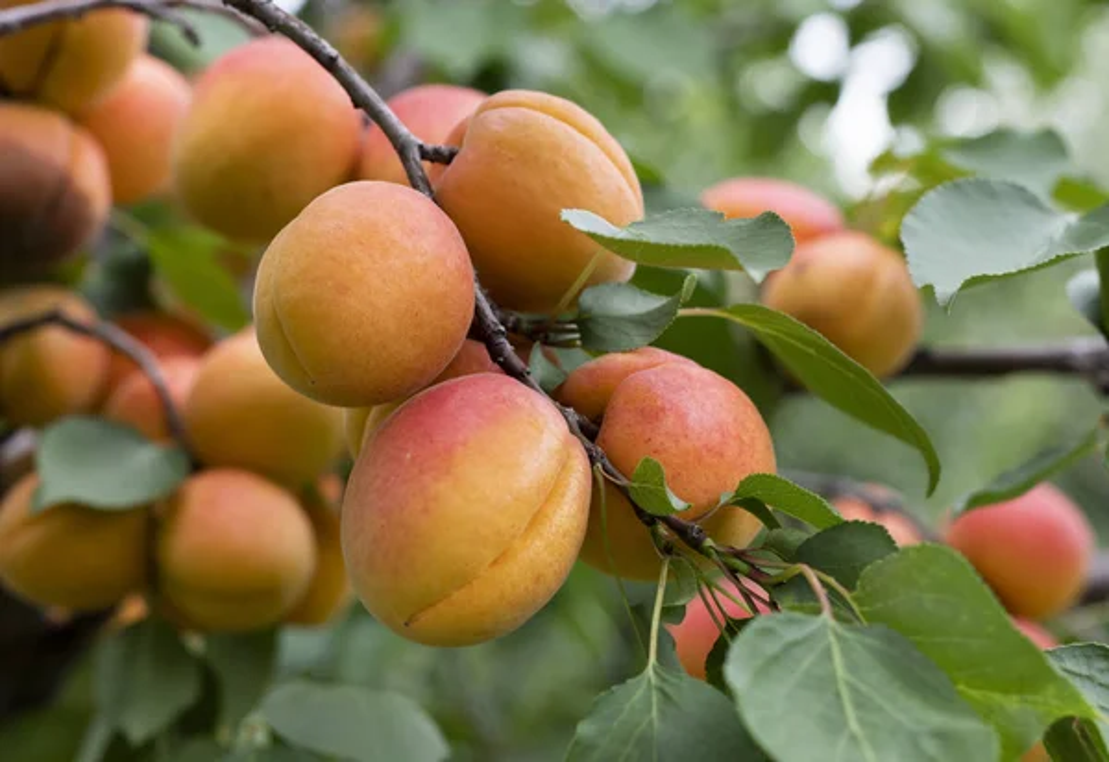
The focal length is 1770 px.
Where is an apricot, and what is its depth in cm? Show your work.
Location: (464, 511)
Opposite edges: (402, 633), (529, 389)
Size in the image = sqrt((529 - 402)^2 + (633 - 389)^2) = 275 px
Actual size: about 4.9 cm
Depth = focal length * actual size / size in the image = 1770 * 4.9 / 275 = 31.5 cm
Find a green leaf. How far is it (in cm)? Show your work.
Location: (830, 376)
Opposite edges: (686, 309), (938, 455)
Size in the image = sqrt((938 - 686)^2 + (455 - 309)^2) = 291 px
Actual size: about 6.0 cm
Depth = focal length * actual size / size in the image = 1770 * 6.0 / 291 = 36.5 cm
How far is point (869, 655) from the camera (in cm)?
29.6
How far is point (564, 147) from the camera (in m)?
0.355
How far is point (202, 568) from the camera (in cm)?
47.7
